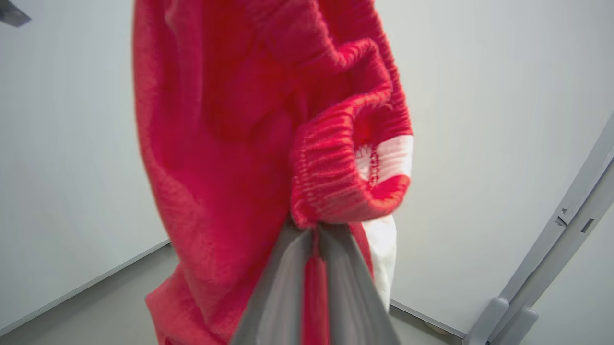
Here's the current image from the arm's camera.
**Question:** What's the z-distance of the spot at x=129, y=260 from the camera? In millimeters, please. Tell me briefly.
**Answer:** Approximately 683 mm.

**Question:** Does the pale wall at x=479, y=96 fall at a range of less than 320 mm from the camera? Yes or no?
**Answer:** no

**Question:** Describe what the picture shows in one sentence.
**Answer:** A gripper holds up a red and white piece of clothing with a ribbed, elastic-looking edge in front of plain pale walls.

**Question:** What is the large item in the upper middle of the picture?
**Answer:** A red and white garment

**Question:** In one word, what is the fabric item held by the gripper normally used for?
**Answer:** Wearing

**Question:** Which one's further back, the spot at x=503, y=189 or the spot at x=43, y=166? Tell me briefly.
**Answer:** It's the spot at x=503, y=189.

